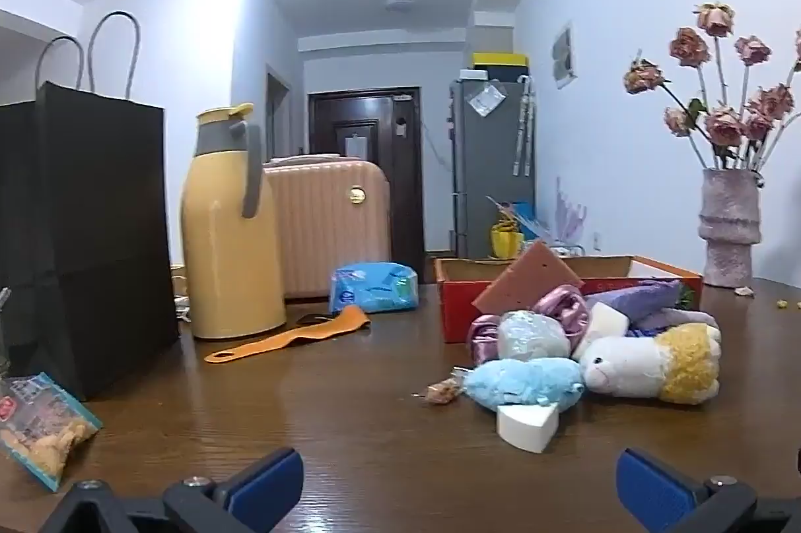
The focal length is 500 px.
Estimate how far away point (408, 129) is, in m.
4.767
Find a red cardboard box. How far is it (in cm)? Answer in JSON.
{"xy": [462, 291], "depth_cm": 55.3}
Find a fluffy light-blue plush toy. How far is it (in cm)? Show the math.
Position in the image: (543, 380)
Edge pixels: (462, 383), (584, 384)
Size in pixels = √((584 − 462)² + (384 − 383)²) = 122 px
Physical size ≈ 9.2 cm
Distance from the camera = focal length × physical size ÷ size in pixels = 500 × 9.2 ÷ 122 = 37.7 cm
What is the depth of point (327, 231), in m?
0.790
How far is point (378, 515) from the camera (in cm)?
25.0
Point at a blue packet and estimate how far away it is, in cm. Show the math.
Position in the image: (378, 287)
Edge pixels: (330, 290), (417, 285)
Size in pixels = √((417 − 330)² + (290 − 285)²) = 87 px
Physical size ≈ 13.0 cm
Distance from the camera = focal length × physical size ÷ size in pixels = 500 × 13.0 ÷ 87 = 74.7 cm
